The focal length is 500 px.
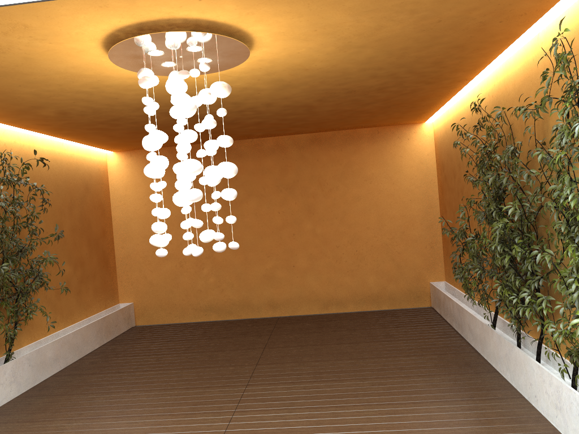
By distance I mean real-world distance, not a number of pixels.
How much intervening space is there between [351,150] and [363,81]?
10.5ft

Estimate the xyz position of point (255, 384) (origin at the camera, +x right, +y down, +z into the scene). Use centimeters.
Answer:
(-34, 171, 511)

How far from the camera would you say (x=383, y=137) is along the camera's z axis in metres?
8.20

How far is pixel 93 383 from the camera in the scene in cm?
559

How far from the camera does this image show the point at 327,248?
8311 millimetres

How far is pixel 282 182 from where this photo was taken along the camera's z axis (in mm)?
8354

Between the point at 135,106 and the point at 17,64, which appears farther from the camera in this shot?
the point at 135,106

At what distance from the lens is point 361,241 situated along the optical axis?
826 centimetres

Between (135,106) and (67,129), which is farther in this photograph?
(67,129)

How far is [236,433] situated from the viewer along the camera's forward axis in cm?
400

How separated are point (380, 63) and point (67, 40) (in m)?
2.57

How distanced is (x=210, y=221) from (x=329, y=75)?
4330 millimetres

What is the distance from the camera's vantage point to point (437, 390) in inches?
180

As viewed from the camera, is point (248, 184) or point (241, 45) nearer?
point (241, 45)

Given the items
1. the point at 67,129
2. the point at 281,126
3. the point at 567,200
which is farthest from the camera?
the point at 281,126

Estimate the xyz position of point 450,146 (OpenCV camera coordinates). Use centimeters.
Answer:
(228, -100, 709)

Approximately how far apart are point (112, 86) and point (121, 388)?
311 cm

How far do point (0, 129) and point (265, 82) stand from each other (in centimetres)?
330

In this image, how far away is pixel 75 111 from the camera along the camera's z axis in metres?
5.38

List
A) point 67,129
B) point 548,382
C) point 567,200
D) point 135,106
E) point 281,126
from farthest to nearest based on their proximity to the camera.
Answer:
point 281,126 → point 67,129 → point 135,106 → point 548,382 → point 567,200

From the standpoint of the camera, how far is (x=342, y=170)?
8263mm

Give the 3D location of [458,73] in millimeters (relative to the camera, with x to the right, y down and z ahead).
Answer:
(1716, -1458, 5099)

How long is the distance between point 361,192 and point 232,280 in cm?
262
